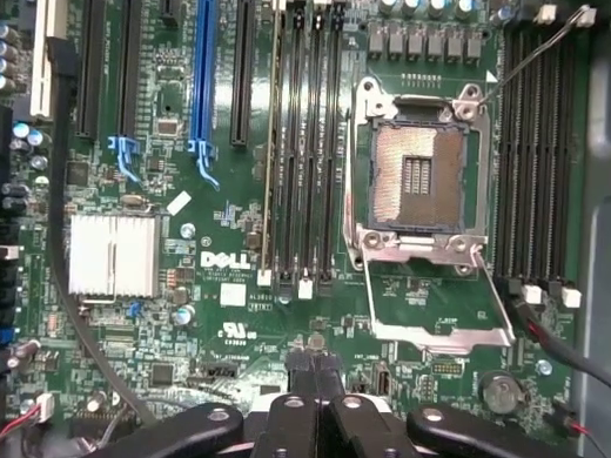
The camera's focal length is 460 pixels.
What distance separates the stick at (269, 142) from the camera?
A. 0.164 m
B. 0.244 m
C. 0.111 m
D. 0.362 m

B

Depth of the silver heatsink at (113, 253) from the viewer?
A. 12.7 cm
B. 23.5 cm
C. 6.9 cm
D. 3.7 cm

B

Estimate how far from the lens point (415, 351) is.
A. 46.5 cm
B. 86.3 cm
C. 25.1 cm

C

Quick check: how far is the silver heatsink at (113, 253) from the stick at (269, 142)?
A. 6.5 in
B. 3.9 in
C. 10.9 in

B

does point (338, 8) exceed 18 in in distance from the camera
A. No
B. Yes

A

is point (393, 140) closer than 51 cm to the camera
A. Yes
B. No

A

